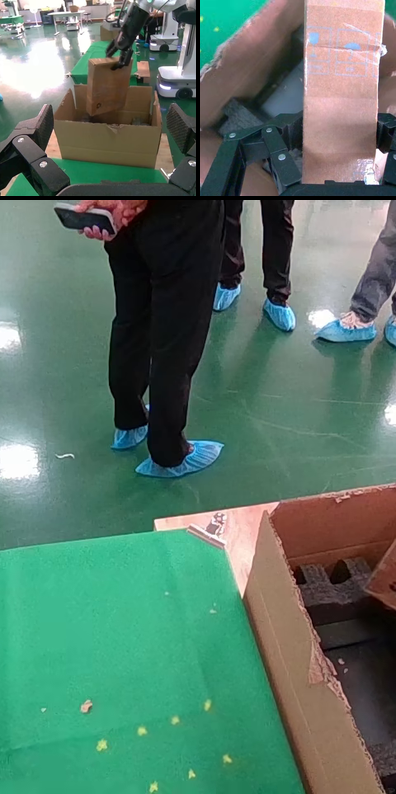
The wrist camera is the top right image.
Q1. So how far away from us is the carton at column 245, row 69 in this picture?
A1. about 0.406 metres

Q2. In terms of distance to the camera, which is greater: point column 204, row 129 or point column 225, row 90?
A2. point column 204, row 129

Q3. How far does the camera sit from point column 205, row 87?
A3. about 0.337 metres

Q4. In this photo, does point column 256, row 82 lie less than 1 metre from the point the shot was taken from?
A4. yes

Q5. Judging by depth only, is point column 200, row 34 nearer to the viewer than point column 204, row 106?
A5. no

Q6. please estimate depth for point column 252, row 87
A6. about 0.502 metres

